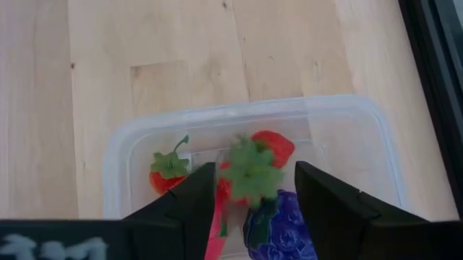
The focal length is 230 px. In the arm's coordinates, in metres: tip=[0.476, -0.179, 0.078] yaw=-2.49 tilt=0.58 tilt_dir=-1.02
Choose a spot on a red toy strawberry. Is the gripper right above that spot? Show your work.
Red toy strawberry: pixel (169, 172)
Where the gripper would land: (244, 174)
Offset right in the image: about -0.051 m
Offset up in the image: about 0.001 m
Image right, in the arm's axes = (cos(yaw), sin(yaw)) = (cos(-2.49), sin(-2.49)) = (-0.795, -0.606)
Image up, in the arm's axes = (-sin(yaw), cos(yaw)) = (0.606, -0.795)
Move = offset right * image right + offset up * image up = -0.051 * (-0.795, -0.606) + 0.001 * (0.606, -0.795) = (0.041, 0.030) m
Target = tip + move = (0.476, -0.179) + (0.041, 0.030) = (0.517, -0.149) m
Length of the move = sqrt(0.041^2 + 0.030^2) = 0.051 m
Lined up (within 0.02 m)? 0.051 >= 0.02, so no
